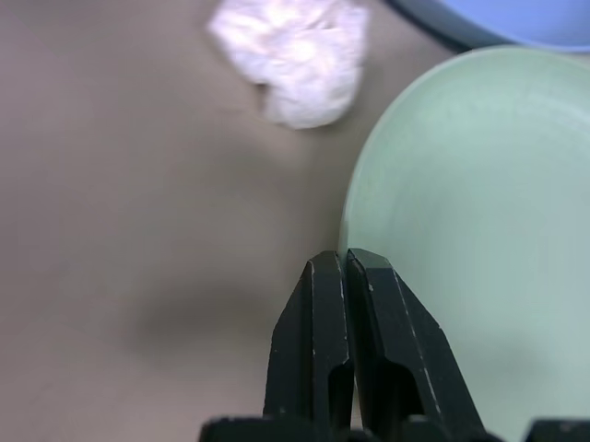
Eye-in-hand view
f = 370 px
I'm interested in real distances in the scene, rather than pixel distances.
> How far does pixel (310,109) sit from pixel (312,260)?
Roughly 0.073 m.
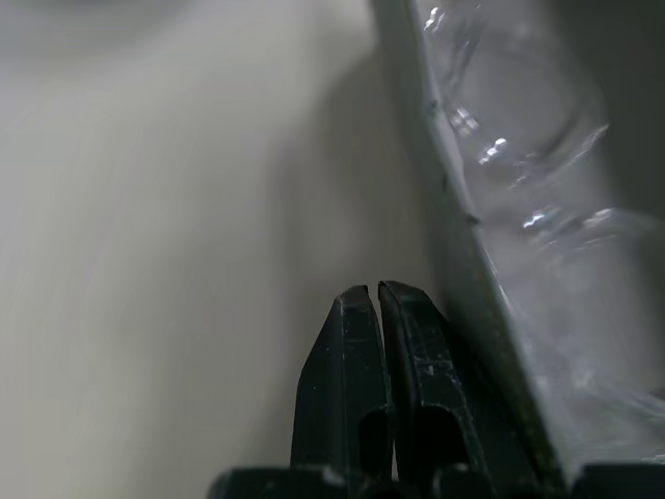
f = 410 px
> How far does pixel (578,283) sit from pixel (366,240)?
Roughly 0.058 m.
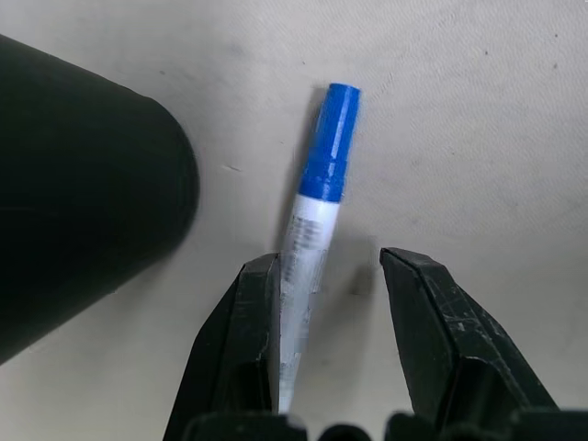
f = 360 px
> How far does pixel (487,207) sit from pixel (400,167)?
Roughly 0.029 m.
